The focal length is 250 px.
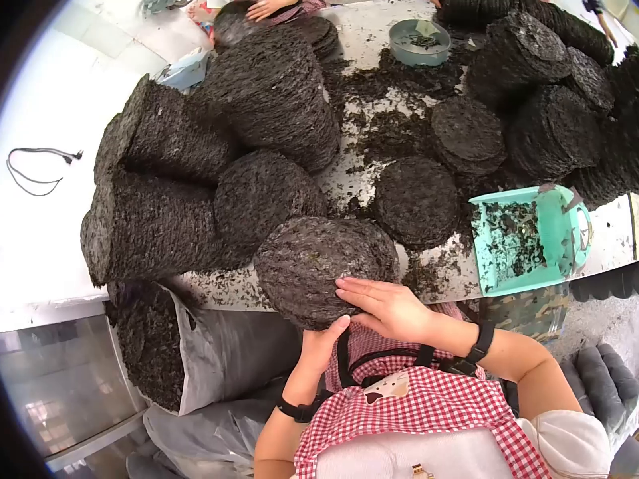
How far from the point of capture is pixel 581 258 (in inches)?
12.31

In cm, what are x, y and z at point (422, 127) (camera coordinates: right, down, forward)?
(26.9, -30.7, 57.2)

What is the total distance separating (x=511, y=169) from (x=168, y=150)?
805 mm

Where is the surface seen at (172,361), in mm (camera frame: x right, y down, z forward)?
(-482, 375, 606)

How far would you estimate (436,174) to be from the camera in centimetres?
52.6

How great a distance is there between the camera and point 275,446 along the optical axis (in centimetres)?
28.1

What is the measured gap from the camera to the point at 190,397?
1.942 ft

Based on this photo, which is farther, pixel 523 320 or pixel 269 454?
pixel 523 320

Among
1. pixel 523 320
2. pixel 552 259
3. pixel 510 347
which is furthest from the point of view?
pixel 523 320

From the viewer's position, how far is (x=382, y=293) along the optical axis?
327 mm

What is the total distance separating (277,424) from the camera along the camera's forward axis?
302 mm

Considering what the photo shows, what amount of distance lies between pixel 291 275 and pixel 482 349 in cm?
30.7

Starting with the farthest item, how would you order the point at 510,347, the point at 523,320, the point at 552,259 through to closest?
the point at 523,320, the point at 552,259, the point at 510,347

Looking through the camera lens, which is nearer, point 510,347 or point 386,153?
point 510,347

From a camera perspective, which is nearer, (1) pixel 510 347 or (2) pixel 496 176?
(1) pixel 510 347

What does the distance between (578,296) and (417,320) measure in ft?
4.895

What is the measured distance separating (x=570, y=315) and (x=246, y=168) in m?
1.819

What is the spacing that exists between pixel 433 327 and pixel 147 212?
48.8cm

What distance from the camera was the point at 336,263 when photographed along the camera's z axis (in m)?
0.404

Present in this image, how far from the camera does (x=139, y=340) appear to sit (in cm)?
55.4

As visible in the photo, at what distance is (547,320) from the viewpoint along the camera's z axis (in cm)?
53.8

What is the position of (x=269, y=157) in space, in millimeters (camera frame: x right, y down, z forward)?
(-103, -164, 467)

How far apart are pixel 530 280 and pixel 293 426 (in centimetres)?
63.5
